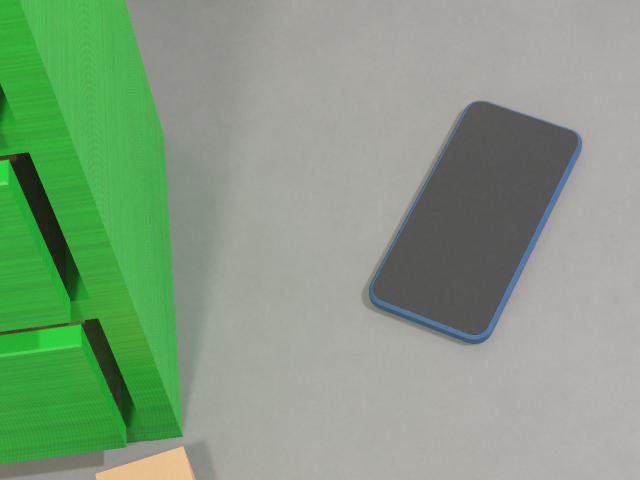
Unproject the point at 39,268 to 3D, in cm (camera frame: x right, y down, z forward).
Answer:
(-11.9, 1.2, 67.8)

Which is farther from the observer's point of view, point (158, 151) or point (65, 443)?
point (158, 151)

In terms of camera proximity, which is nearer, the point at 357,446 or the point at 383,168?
the point at 357,446

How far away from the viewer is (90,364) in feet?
2.477

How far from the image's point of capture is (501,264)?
0.883 m

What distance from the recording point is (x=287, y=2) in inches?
39.66

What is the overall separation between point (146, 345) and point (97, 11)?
0.160 m

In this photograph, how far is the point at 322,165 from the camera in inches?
36.97

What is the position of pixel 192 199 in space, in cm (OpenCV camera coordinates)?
(-7.4, -2.4, 93.4)

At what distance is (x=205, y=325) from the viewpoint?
2.915 ft

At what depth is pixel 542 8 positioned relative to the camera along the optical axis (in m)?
0.987

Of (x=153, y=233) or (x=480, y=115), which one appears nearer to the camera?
(x=153, y=233)

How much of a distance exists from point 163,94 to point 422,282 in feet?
0.695

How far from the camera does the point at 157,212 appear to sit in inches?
34.46

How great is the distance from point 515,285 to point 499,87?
13.8cm

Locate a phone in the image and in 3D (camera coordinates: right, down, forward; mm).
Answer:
(476, 221), at (88, -10, 899)

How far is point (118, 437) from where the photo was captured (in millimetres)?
820

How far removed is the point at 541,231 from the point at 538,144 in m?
0.056
